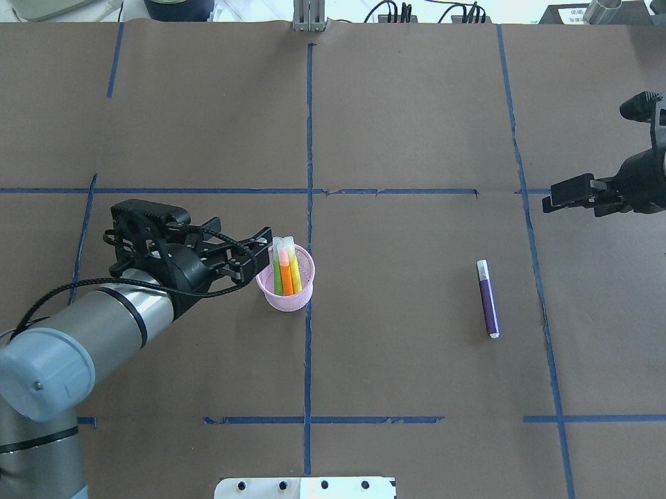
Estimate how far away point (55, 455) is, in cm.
46.9
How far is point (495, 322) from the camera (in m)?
0.807
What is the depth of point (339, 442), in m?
0.743
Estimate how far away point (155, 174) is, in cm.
90.6
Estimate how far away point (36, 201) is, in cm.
89.0
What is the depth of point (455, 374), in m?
0.788
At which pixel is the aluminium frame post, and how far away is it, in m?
(307, 15), 0.992 m
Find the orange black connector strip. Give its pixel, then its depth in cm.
(389, 18), 113.2 cm
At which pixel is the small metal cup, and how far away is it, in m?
(599, 12), 1.073 m
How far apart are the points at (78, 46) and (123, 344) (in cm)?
83.4
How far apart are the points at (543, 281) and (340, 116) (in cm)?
48.6
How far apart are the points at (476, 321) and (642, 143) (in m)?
0.503
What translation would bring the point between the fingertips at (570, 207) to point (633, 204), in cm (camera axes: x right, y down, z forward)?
1.0, 0.7, -12.6
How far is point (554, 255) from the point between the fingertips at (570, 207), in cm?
17.7
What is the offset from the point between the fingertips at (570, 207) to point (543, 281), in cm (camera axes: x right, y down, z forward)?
2.3, 11.7, 13.6
